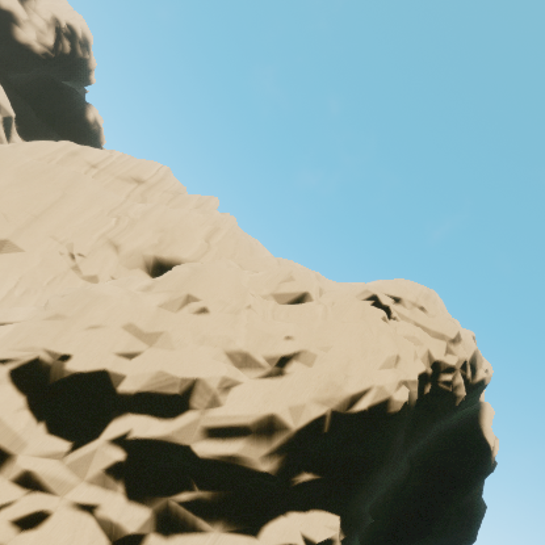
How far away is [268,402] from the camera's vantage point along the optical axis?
40.0 feet

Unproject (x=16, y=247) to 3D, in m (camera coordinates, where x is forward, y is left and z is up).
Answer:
(20.06, 11.42, 1.17)

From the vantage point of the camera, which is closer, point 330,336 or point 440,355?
point 330,336

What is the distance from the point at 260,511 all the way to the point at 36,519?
5566 millimetres

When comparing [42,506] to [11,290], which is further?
[11,290]

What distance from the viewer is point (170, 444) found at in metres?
11.8

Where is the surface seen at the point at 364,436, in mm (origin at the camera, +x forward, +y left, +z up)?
(12612, -2820, -4913)

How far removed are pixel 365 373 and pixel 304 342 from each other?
216 centimetres

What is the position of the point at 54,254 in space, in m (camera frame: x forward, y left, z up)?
(21.03, 10.25, 0.92)

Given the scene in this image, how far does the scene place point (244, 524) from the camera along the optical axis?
460 inches

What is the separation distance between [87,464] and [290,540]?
5.76 meters

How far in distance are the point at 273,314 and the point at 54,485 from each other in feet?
25.5

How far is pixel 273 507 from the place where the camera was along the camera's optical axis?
1201cm

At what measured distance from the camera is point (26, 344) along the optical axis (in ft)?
41.2

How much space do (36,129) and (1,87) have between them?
472 inches

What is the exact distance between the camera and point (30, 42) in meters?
76.2

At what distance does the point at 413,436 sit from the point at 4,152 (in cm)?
2703

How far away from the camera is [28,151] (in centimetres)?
3039

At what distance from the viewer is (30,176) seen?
24.9m

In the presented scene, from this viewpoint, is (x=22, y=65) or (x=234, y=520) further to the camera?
(x=22, y=65)

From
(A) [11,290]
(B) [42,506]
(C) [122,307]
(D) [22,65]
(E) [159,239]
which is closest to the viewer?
(B) [42,506]

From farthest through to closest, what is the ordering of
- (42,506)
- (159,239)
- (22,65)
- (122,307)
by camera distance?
(22,65)
(159,239)
(122,307)
(42,506)

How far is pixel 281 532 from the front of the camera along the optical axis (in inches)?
453
